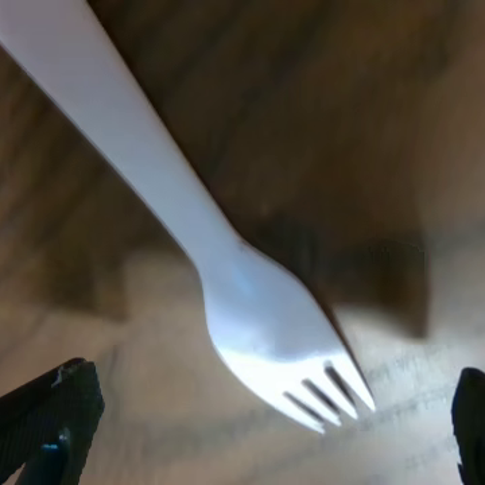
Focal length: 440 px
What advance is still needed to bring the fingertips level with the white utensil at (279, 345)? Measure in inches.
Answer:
0.6 inches
